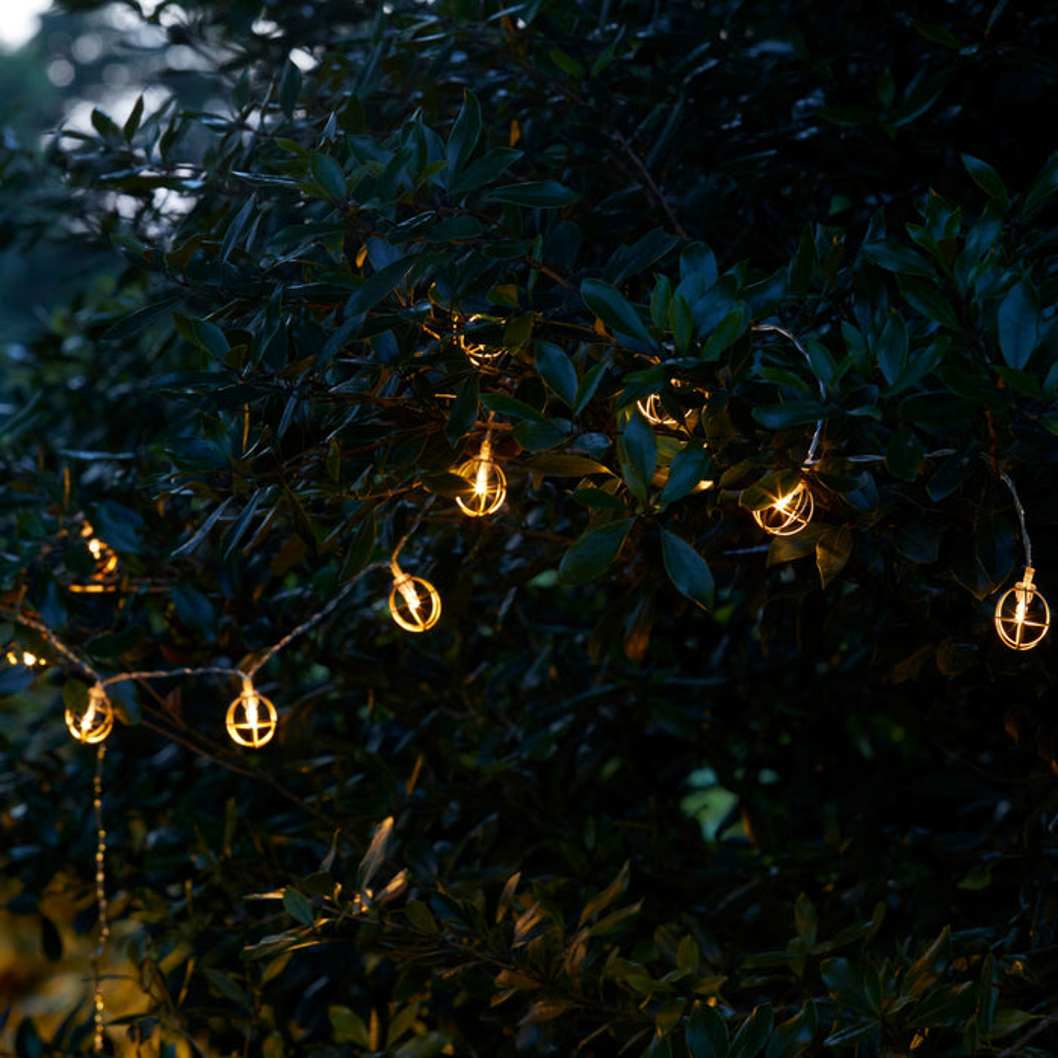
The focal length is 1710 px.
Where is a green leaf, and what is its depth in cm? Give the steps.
Location: (534, 194)
Edges: (485, 194), (579, 195)
Span in the image = sqrt((579 - 485)^2 + (195 - 194)^2) = 94 px
Physical span ≈ 8.5 cm
Distance = focal length * physical span / span in the image = 1710 * 8.5 / 94 = 154.6 cm
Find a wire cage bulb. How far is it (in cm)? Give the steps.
Location: (1022, 614)
Edges: (1019, 649), (1027, 566)
Span in the image = sqrt((1027 - 1019)^2 + (649 - 566)^2) = 83 px
Physical span ≈ 7.7 cm
Distance = focal length * physical span / span in the image = 1710 * 7.7 / 83 = 158.6 cm
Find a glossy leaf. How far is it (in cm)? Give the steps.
Location: (686, 570)
Edges: (662, 529), (711, 608)
Span in the image = sqrt((711 - 662)^2 + (608 - 529)^2) = 93 px
Physical span ≈ 7.8 cm
Distance = focal length * physical span / span in the image = 1710 * 7.8 / 93 = 143.4 cm
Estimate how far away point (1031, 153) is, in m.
2.233
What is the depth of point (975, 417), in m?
1.488
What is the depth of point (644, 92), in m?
2.133
